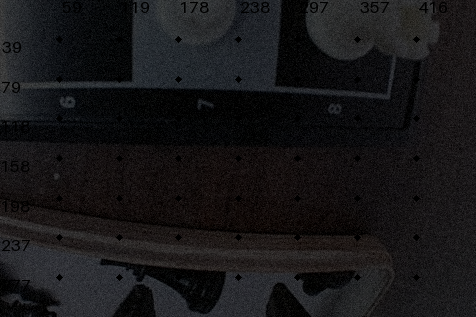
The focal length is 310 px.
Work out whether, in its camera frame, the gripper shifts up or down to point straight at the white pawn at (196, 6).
up
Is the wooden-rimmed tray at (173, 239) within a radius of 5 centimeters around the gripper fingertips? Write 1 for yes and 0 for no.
1
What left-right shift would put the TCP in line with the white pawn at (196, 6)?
0.3 centimeters to the left
